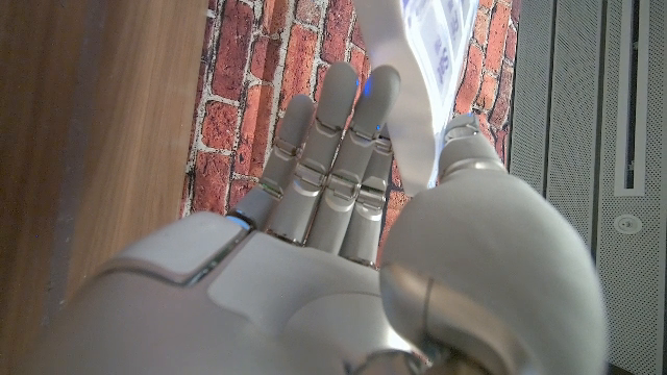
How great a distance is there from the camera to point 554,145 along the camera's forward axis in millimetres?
1167

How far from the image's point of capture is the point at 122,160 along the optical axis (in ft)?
0.773

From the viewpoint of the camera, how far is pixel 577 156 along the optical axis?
3.573 feet

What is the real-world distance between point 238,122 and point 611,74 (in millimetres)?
1530

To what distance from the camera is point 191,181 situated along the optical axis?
0.439 meters

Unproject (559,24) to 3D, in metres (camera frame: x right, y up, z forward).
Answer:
(1.126, 0.805, 1.179)

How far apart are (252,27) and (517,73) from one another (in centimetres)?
151.7

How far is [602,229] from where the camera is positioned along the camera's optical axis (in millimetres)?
1000

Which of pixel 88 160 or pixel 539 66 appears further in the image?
pixel 539 66

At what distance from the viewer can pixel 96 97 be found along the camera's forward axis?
0.191 meters

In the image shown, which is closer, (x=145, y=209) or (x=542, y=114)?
(x=145, y=209)

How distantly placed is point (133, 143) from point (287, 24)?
15.09 inches

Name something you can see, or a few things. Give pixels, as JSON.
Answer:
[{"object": "medicine box", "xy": [418, 72]}]

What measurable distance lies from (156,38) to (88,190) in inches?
7.31

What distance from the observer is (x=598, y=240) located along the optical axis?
3.307 feet

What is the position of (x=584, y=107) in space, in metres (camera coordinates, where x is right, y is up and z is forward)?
(1.147, 0.378, 1.080)

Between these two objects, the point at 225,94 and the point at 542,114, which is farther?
the point at 542,114

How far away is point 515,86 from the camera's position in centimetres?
133.7
